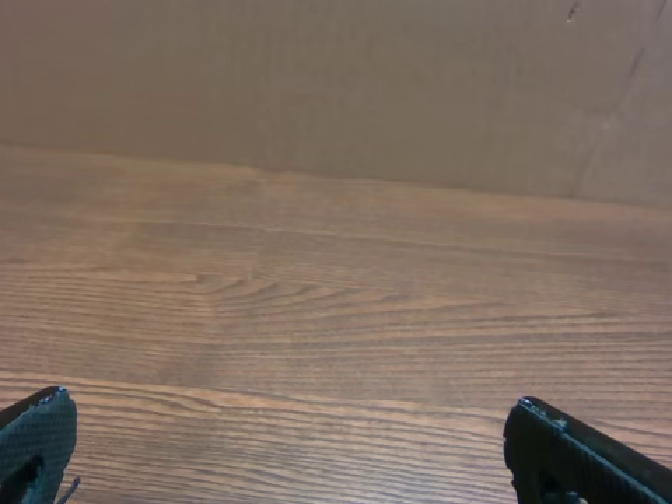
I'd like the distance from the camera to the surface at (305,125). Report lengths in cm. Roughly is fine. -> Looks like 58 cm.
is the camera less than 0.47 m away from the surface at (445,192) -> no
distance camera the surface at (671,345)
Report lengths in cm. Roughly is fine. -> Approximately 40 cm.
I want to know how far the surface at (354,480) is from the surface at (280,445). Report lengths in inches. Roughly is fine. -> Close to 2 in.
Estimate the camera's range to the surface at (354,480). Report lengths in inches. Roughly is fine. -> Looks like 10 in.
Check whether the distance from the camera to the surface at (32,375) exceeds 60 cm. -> no
